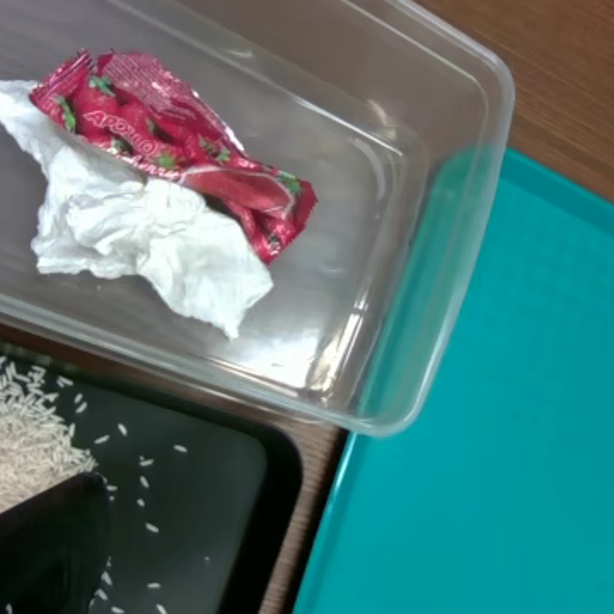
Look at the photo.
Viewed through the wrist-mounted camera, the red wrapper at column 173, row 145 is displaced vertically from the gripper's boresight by 2.6 cm up.
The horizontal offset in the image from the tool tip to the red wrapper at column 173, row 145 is 9.7 cm to the left.
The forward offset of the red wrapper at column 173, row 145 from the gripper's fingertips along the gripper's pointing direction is 20.0 cm.
